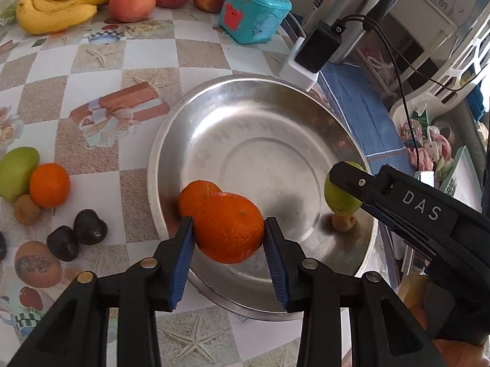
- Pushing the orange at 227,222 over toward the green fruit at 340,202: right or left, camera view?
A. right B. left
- A.
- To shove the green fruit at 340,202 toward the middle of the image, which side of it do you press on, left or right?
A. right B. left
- A.
